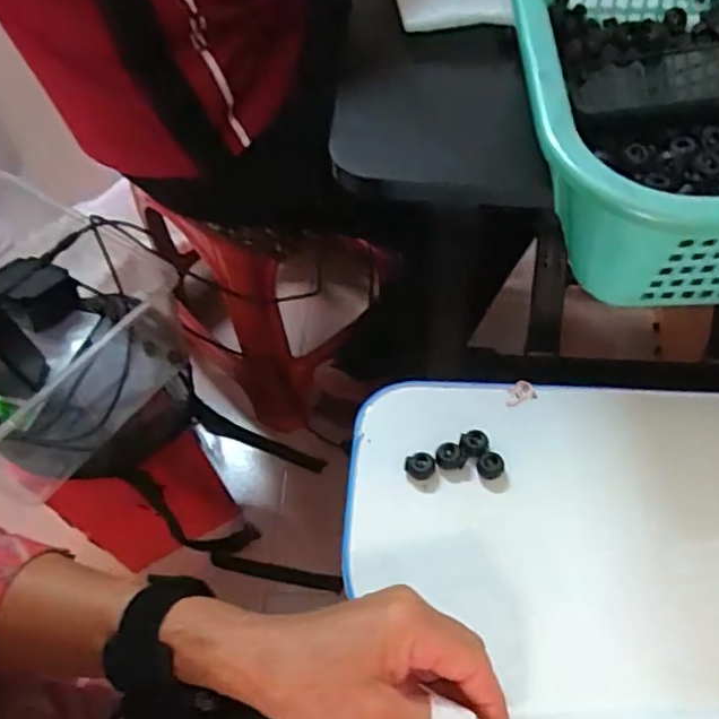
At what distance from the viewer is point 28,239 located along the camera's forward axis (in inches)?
53.03

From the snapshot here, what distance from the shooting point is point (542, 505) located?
0.396 m

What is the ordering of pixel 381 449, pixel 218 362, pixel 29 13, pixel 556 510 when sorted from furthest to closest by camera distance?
pixel 218 362 → pixel 29 13 → pixel 381 449 → pixel 556 510

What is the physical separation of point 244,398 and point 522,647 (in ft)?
3.044

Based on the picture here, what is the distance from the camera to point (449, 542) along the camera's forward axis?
15.21 inches

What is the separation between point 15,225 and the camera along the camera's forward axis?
133.4cm

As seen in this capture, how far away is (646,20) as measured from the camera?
0.464 metres

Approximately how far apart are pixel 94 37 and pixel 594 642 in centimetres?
68.9

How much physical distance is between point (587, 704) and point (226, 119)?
0.668 meters

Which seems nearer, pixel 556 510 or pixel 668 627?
pixel 668 627

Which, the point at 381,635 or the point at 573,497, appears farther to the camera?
the point at 573,497

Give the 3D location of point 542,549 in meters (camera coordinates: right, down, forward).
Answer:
(0.113, 0.118, 0.379)

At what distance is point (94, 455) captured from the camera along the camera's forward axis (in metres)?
0.814

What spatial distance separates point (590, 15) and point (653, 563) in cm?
36.8

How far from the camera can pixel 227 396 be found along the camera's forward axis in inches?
48.38

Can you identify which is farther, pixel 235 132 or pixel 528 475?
pixel 235 132

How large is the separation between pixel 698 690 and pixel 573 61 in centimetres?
40.2

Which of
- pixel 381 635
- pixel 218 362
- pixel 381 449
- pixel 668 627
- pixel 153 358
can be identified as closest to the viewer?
pixel 381 635

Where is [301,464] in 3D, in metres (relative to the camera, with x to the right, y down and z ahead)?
(-0.097, 0.192, 1.168)

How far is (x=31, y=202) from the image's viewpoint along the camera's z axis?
51.64 inches

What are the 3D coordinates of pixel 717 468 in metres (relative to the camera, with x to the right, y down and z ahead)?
(0.235, 0.071, 0.396)

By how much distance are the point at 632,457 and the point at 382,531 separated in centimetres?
16.9

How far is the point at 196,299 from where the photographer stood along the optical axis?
138.4 cm
